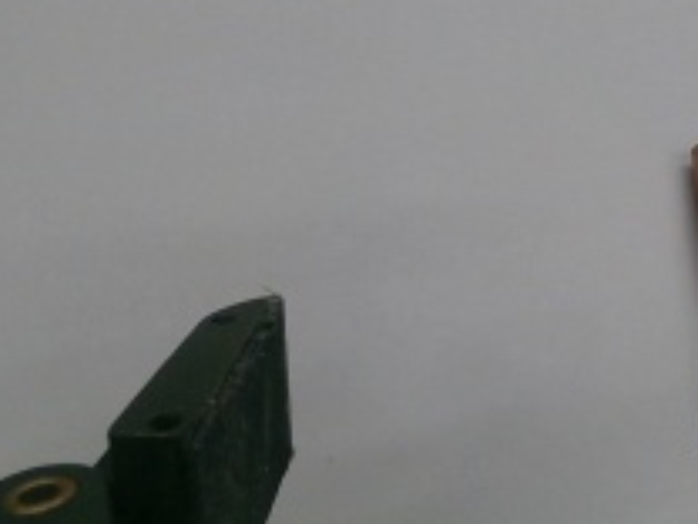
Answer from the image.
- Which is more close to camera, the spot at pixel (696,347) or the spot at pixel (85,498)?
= spot at pixel (85,498)
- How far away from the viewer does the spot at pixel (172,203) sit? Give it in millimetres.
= 196
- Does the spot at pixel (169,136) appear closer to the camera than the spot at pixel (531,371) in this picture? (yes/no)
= no
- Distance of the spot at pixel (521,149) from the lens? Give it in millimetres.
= 219
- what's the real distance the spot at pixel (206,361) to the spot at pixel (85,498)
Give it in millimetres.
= 21
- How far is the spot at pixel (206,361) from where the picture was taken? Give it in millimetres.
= 84
